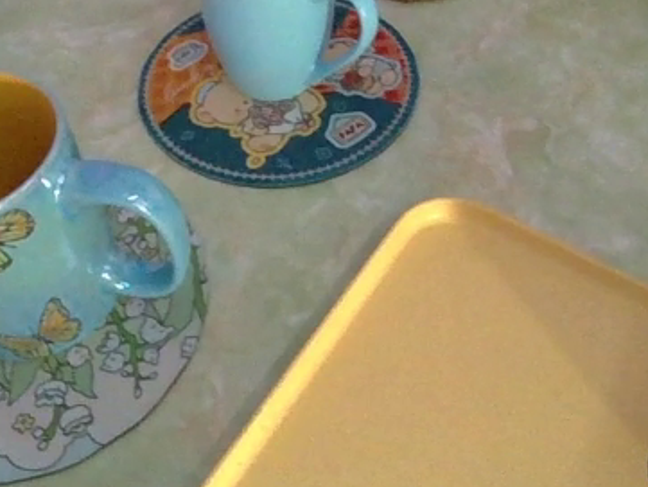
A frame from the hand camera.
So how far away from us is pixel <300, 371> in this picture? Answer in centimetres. 33.2cm
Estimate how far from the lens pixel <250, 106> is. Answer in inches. 17.3in
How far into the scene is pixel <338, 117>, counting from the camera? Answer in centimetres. 43.3cm
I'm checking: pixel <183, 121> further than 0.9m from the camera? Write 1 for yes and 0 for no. 0
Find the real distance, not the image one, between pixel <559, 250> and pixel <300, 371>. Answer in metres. 0.145m
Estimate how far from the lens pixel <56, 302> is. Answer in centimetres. 31.0cm
